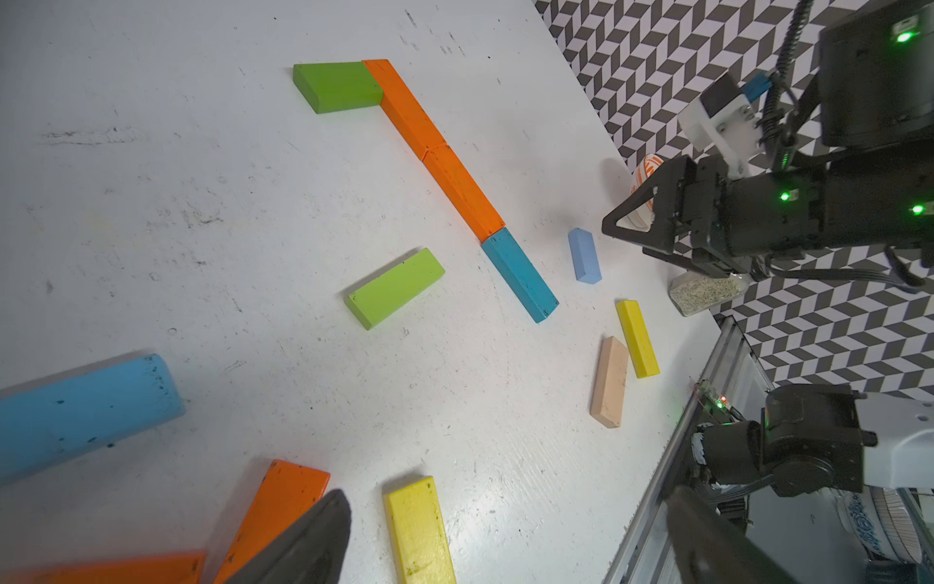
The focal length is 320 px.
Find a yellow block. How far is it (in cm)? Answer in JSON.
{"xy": [413, 509], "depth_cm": 19.3}
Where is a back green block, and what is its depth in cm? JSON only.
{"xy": [335, 86], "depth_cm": 26.3}
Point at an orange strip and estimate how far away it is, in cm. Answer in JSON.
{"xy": [404, 110], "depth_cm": 29.6}
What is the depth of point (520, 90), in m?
0.455
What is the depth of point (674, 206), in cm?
25.3
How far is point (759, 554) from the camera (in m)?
0.069
